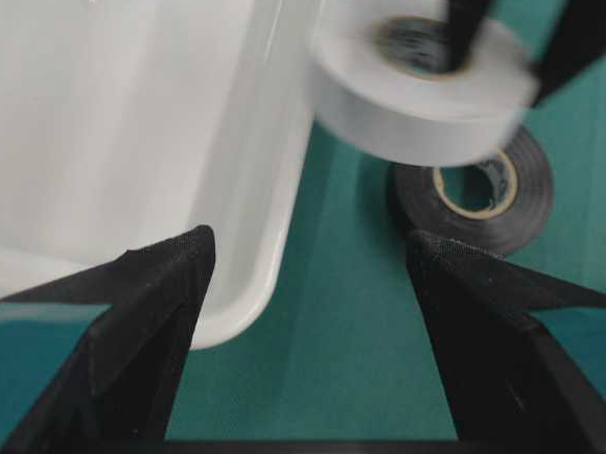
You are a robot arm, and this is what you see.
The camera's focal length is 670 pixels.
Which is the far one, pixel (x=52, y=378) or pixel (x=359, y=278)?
pixel (x=359, y=278)
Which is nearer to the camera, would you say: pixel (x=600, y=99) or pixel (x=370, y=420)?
pixel (x=370, y=420)
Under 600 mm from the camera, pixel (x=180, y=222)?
Yes
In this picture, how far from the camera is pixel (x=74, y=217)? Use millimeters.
271
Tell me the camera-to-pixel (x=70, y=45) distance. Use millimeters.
292
